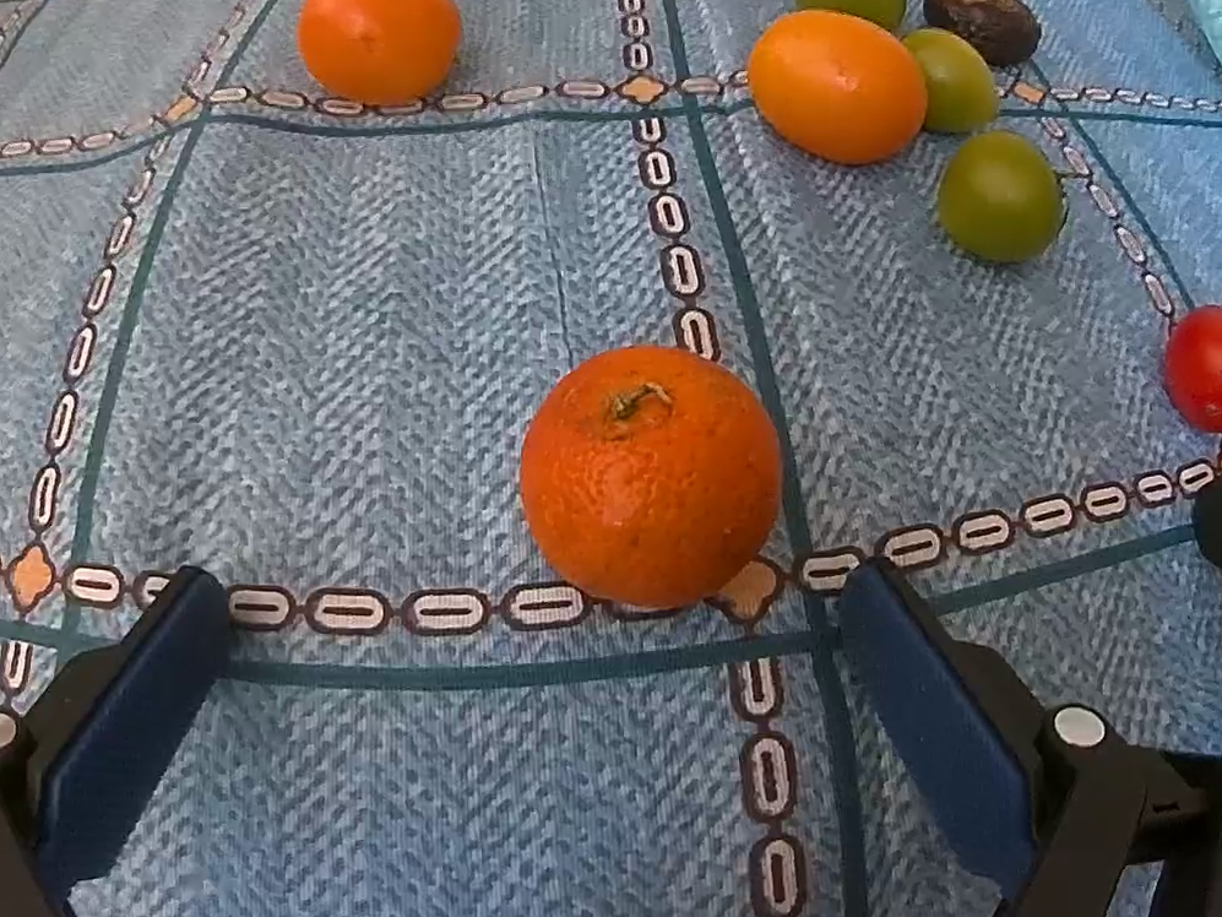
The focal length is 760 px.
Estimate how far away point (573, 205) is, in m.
0.163
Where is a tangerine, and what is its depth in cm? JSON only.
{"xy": [646, 455], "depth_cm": 9.5}
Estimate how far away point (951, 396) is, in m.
0.131
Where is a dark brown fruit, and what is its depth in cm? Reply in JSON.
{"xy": [972, 6], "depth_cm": 18.5}
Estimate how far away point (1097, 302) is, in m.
0.141
